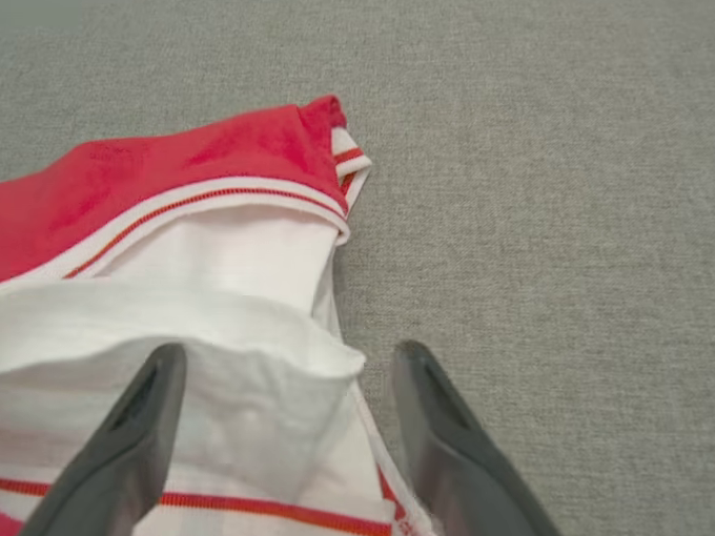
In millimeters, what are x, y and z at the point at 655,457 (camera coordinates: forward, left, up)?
(151, -82, -53)

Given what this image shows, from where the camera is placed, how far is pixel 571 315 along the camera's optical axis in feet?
0.581

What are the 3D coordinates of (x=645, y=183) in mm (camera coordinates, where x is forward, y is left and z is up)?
(212, -106, 31)

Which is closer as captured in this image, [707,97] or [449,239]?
[449,239]

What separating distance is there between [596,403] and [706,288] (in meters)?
0.058

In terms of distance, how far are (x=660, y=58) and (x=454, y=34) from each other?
90 mm

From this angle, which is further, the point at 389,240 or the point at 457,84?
the point at 457,84

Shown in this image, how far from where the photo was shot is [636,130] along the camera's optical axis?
0.751 ft

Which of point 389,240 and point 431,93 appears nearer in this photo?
point 389,240

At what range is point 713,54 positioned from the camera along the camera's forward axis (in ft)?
0.836

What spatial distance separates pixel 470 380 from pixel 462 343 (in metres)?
0.013

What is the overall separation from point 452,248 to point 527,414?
64 mm

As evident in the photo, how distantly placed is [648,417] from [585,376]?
0.019 meters

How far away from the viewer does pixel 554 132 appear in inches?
9.02

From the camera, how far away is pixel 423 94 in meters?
0.239

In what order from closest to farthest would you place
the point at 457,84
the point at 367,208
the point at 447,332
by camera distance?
the point at 447,332 < the point at 367,208 < the point at 457,84

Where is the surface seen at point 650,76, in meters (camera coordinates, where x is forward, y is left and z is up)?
(0.248, -0.125, 0.082)

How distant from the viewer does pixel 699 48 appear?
25.7cm

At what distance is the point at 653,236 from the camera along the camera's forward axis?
0.196 m

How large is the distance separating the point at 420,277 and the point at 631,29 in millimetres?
169

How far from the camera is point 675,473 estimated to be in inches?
5.86

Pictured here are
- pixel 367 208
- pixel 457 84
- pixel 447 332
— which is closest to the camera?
pixel 447 332

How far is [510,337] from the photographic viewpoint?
173mm
